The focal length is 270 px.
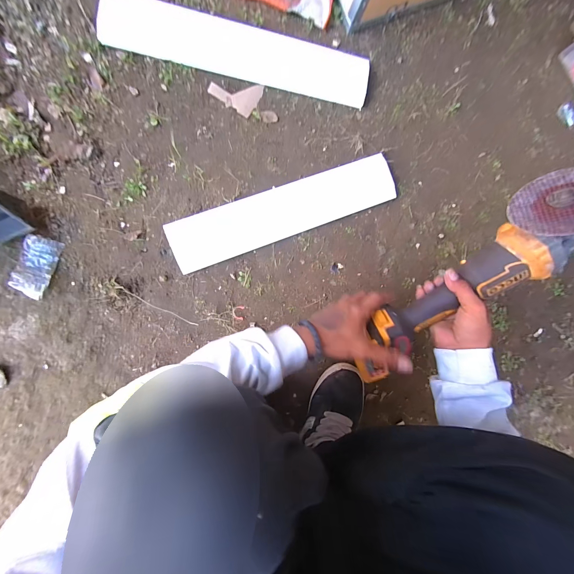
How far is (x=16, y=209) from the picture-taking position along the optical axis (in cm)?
44.4

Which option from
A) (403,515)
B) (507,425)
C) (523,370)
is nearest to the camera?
(403,515)

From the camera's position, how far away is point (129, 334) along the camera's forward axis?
0.512 m

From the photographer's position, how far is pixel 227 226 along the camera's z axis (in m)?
0.540

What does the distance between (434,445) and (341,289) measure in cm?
34.2

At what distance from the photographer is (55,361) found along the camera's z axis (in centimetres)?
48.0

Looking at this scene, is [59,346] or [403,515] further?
[59,346]

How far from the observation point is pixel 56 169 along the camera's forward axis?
500 mm

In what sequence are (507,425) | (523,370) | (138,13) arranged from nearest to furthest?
(507,425) → (138,13) → (523,370)

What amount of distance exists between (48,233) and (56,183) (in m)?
0.097

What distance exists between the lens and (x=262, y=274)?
553mm

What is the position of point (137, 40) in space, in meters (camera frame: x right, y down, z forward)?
(-0.290, -0.478, 0.520)

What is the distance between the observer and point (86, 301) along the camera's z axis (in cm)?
49.8

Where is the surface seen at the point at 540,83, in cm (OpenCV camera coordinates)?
(61.2, -49.2, 64.6)

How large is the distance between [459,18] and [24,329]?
111.7 cm

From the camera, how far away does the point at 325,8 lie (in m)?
0.563

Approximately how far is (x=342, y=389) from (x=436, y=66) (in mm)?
749

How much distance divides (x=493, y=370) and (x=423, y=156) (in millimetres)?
481

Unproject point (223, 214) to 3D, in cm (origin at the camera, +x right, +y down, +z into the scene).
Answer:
(-12.7, -14.4, 53.6)

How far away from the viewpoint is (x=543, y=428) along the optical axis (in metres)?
0.626

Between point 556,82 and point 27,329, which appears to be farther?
point 556,82

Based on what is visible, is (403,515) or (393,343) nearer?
(403,515)

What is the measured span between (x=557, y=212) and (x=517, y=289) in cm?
39.8
